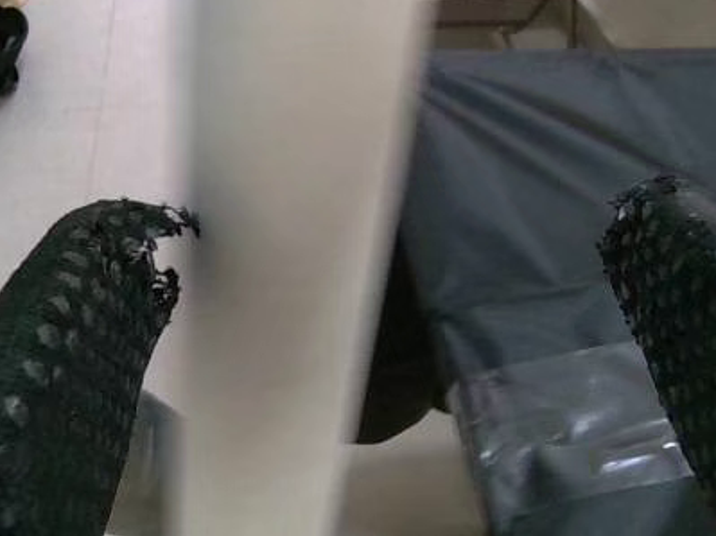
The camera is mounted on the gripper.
So which is further, pixel [575, 520] or the tube seen at [284, 185]?
Pixel [575, 520]
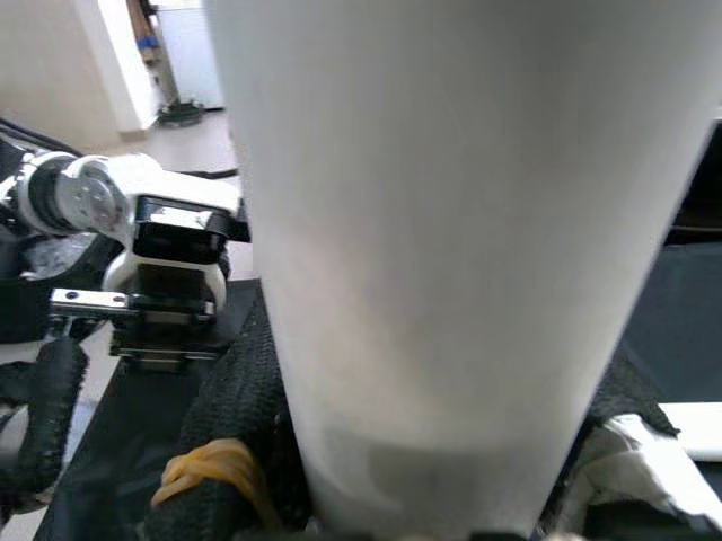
So which is further, pixel [70, 375] or pixel [82, 203]?
Pixel [82, 203]
